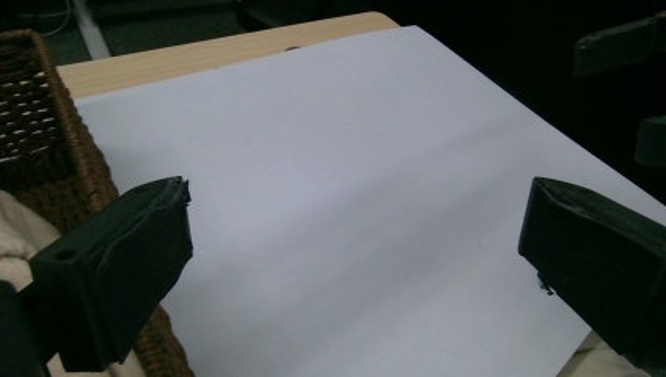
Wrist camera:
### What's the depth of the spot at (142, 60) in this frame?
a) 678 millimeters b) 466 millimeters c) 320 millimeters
b

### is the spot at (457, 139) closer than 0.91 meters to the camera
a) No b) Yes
b

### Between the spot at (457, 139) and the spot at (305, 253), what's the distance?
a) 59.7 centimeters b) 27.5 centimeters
b

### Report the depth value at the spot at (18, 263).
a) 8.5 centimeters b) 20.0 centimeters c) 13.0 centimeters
b

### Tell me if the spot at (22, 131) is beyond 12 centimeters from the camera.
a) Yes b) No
a

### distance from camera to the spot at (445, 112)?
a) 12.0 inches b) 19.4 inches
b

